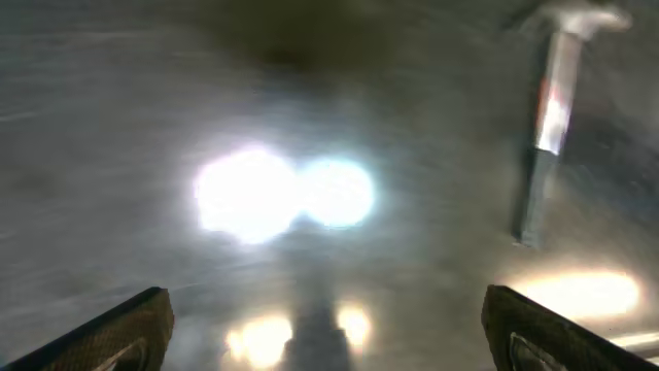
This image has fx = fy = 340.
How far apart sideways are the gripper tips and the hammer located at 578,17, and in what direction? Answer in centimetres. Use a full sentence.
The lateral move that lines the hand up with the hammer located at 578,17 is 16.5 cm right.

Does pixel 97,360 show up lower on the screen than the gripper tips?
Yes.

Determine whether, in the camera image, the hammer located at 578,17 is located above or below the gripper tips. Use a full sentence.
The hammer located at 578,17 appears above the gripper tips in the camera image.

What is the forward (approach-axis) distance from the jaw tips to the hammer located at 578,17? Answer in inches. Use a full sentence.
The forward offset of the hammer located at 578,17 from the gripper's fingertips along the gripper's pointing direction is 7.2 in.

